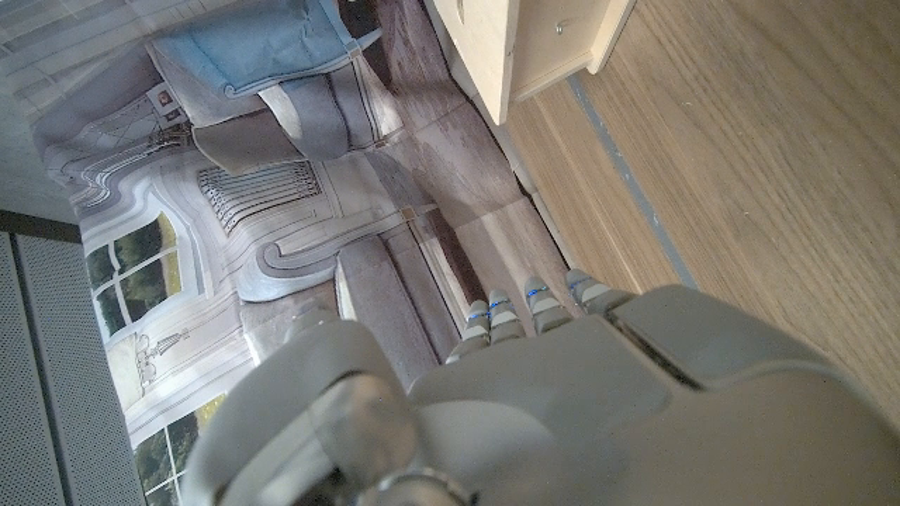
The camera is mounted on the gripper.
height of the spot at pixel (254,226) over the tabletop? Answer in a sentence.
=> Relative to the tabletop, the height of the spot at pixel (254,226) is 18.7 inches.
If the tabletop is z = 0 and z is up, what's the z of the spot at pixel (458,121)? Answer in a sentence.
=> Relative to the tabletop, the height of the spot at pixel (458,121) is 2.9 inches.
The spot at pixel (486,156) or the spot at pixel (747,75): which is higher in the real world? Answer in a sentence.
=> Of the spot at pixel (486,156) and the spot at pixel (747,75), the spot at pixel (486,156) is higher.
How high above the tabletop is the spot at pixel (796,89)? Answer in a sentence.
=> The spot at pixel (796,89) is 0.0 inches above the tabletop.
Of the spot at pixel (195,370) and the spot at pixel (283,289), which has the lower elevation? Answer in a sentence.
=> The one that's lower is the spot at pixel (283,289).
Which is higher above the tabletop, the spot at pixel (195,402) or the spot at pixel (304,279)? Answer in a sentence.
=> The one that's higher is the spot at pixel (195,402).
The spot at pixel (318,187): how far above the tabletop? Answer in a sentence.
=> Relative to the tabletop, the height of the spot at pixel (318,187) is 14.4 inches.
